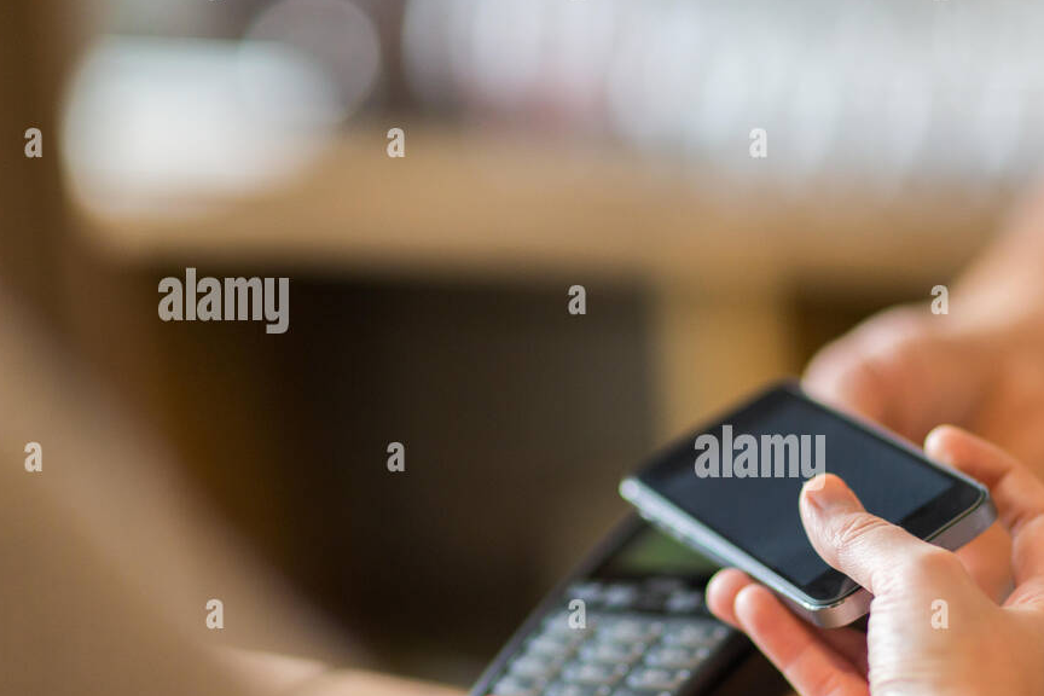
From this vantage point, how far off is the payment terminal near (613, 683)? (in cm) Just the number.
81.7
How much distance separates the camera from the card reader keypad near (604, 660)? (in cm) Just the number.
83.2
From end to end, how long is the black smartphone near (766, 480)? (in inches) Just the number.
5.0
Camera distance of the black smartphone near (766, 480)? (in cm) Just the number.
82.3
